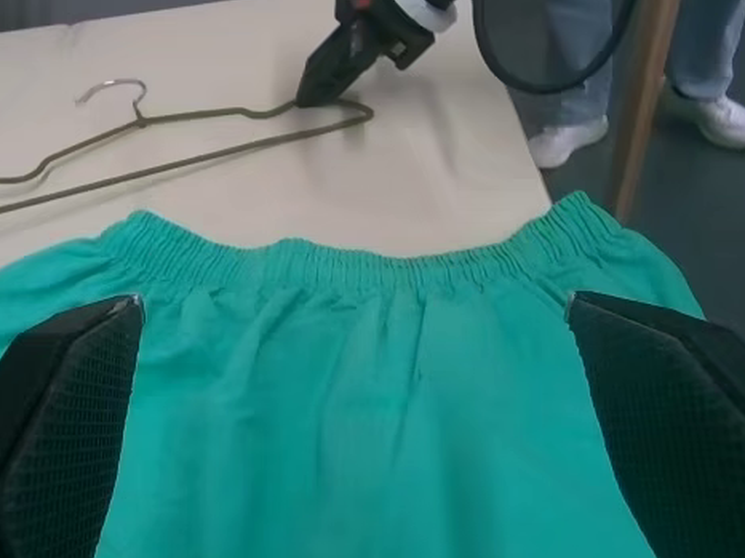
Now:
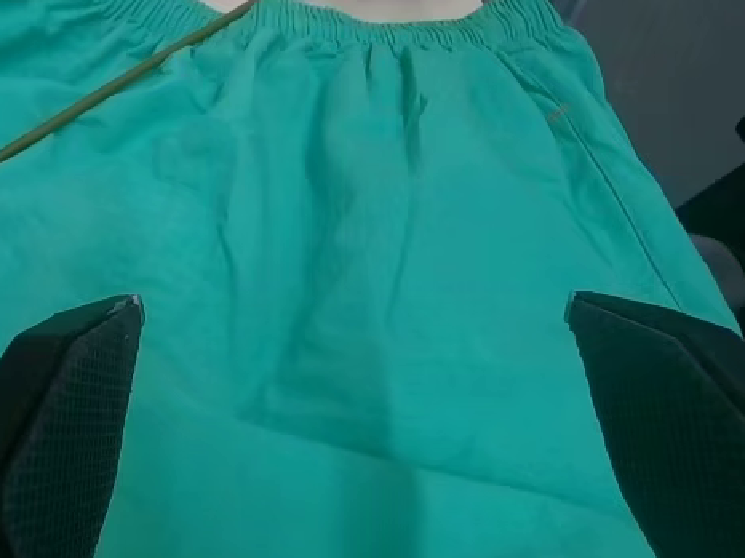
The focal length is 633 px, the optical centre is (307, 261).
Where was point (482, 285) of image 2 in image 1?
out of view
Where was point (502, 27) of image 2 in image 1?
[543, 249]
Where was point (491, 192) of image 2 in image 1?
[501, 468]
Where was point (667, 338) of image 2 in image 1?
on the gripper
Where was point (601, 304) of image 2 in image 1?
on the gripper
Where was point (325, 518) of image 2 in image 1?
out of view
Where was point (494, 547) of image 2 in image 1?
out of view
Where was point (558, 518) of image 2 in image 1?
out of view
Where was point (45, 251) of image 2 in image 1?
hidden
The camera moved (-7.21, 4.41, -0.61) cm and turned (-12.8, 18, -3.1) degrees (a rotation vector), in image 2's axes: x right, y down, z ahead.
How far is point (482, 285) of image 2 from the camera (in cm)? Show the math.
In image 1: out of view, so can't triangulate
Estimated depth: about 19.7 cm
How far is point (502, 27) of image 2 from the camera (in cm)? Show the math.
In image 1: (543, 249)
Lens distortion: small
With the camera's turn undone = (543, 249) rotated by (12.8, -18, 3.1) degrees = (341, 116)
Parallax in x = 341 - 502 = -161 px
Pixels from centre = 341 - 307 = 34 px
Depth = (focal length * move right - pixels from centre * move ahead) / parallax = (633 * (-7.21) - 34 * (-0.61)) / (-161) = (-4563.93 - (-20.74)) / (-161) = -4543.19 / (-161) = 28.2 cm
